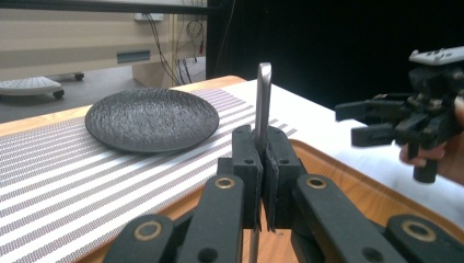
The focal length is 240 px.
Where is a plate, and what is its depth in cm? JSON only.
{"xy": [150, 119], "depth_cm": 40.0}
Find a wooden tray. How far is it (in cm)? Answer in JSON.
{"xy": [379, 202], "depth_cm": 31.9}
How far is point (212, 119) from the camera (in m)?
0.409
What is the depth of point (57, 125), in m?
0.369
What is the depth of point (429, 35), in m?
0.786
